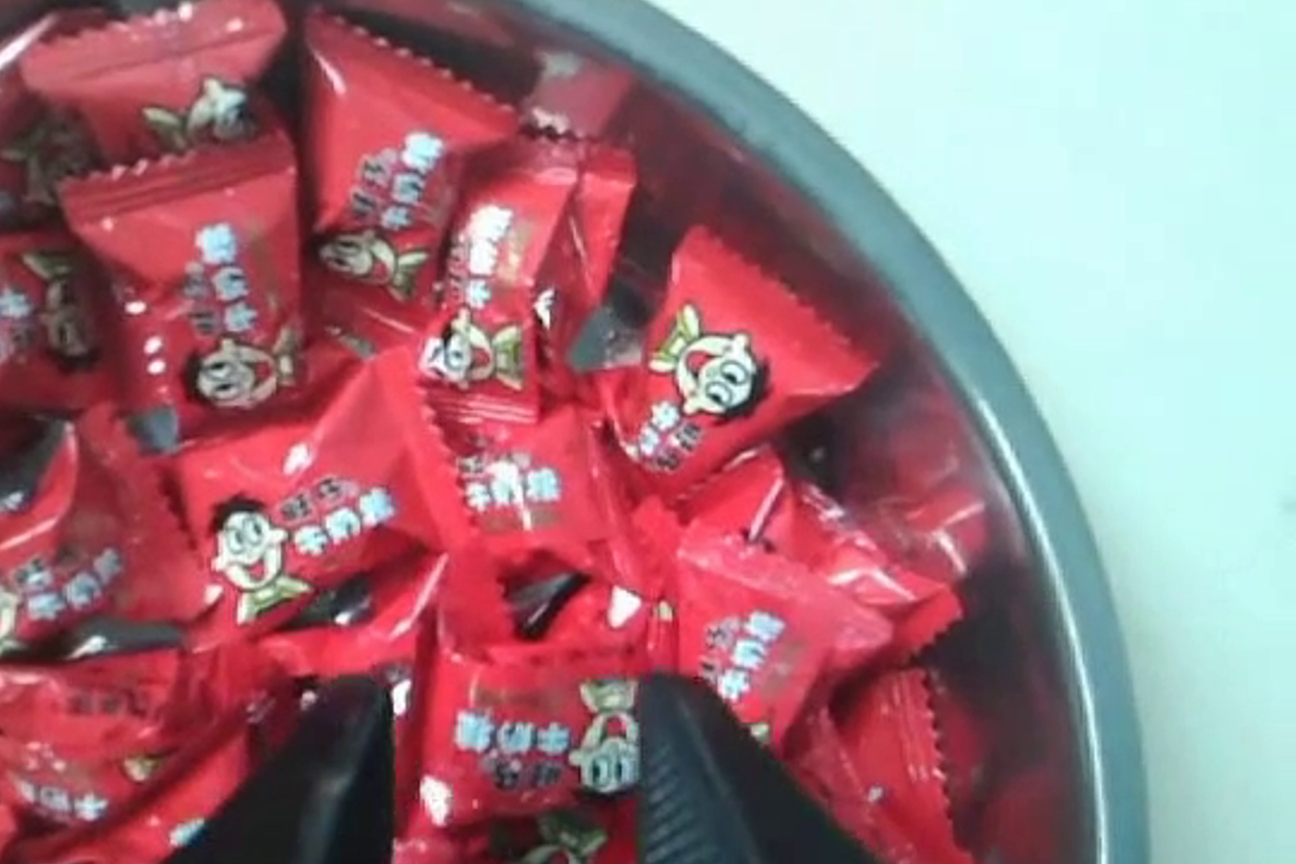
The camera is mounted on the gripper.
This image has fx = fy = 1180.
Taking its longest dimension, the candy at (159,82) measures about 25 mm.
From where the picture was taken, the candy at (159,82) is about 140 mm away.
